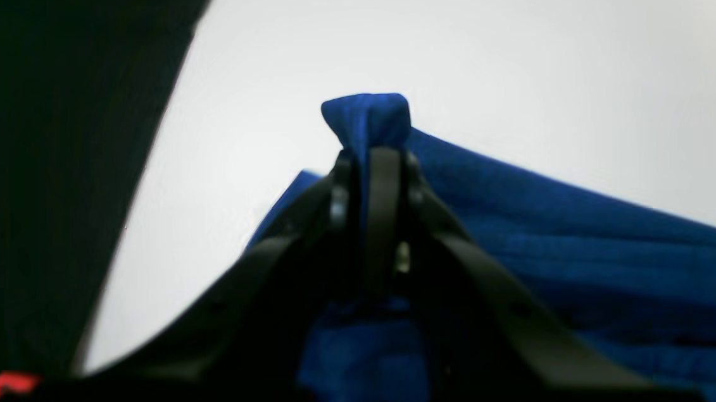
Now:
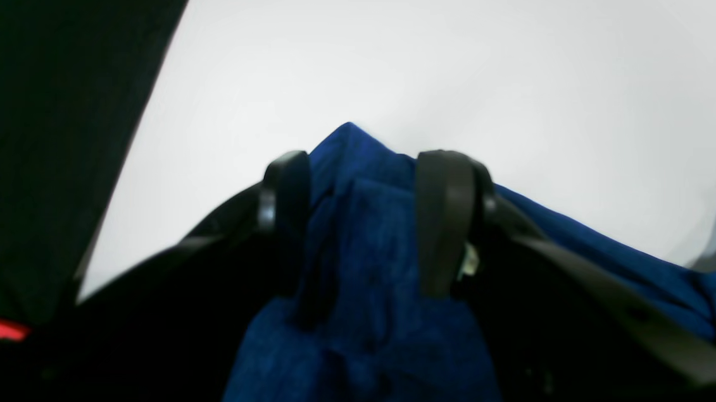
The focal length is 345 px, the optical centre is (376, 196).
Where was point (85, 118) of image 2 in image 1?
[93, 190]
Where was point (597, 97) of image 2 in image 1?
[545, 127]
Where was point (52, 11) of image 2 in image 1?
[67, 104]
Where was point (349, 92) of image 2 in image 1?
[322, 146]
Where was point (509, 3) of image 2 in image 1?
[456, 57]
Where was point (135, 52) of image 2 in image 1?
[136, 131]
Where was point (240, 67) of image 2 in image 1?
[226, 134]
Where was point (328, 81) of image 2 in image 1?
[303, 139]
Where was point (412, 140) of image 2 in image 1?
hidden
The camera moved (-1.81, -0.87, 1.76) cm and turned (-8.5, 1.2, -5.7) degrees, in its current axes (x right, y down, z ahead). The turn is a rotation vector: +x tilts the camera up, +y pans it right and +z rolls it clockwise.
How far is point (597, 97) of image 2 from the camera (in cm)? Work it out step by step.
Same point in image 1: (545, 127)
Lens distortion: small
Corrected for the turn = (545, 127) rotated by (8.5, -1.2, 5.7) degrees = (551, 90)
Disparity in x = 551 - 597 = -46 px
Pixels from centre = 551 - 376 = 175 px
Depth = (focal length × move right - pixels from centre × move ahead) / disparity = (345 × (-1.81) - 175 × 1.76) / (-46) = (-624.45 - 308) / (-46) = -932.45 / (-46) = 20.3 cm
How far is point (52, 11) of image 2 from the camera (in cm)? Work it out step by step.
Same point in image 1: (67, 104)
Lens distortion: small
Corrected for the turn = (67, 104) rotated by (8.5, -1.2, 5.7) degrees = (48, 10)
Disparity in x = 48 - 52 = -4 px, too small to triangulate
Depth ≈ 16.8 cm
